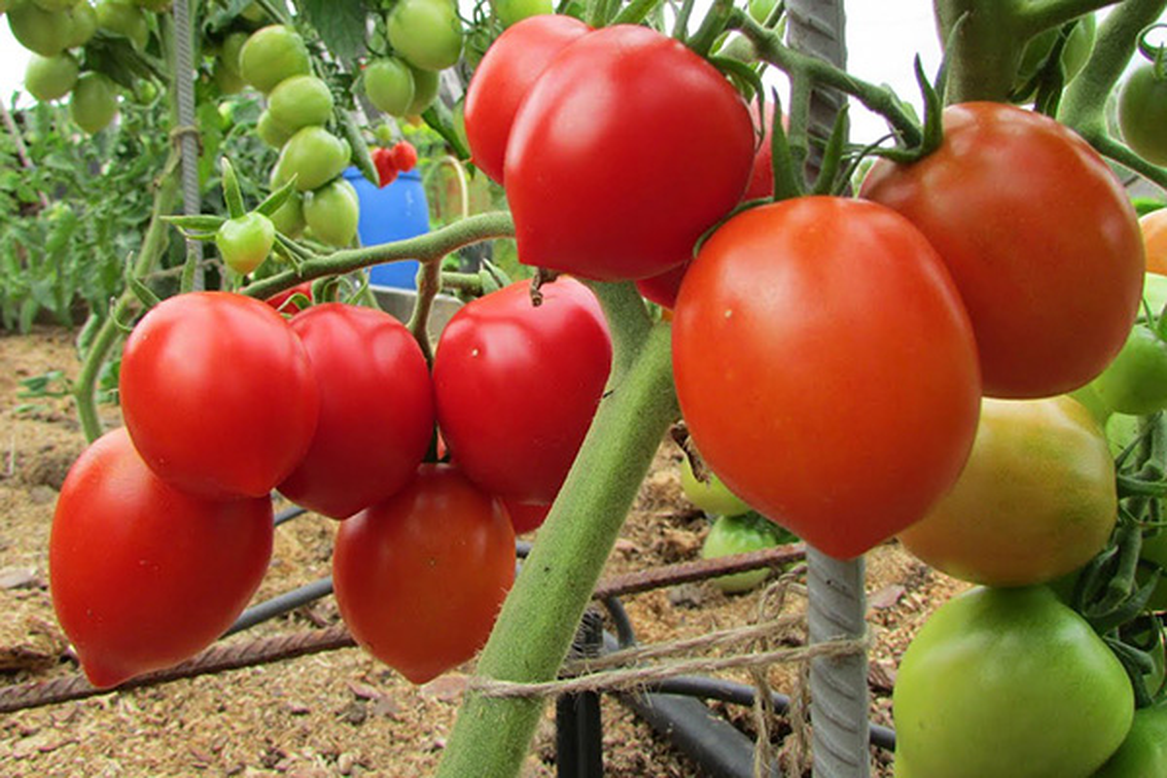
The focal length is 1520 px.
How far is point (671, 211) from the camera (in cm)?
33.7
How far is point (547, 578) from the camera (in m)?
0.40
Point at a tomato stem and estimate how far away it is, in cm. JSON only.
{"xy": [389, 251], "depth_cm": 44.9}
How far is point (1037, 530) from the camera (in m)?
0.44
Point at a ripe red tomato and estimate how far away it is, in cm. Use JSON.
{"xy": [825, 368], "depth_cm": 31.5}
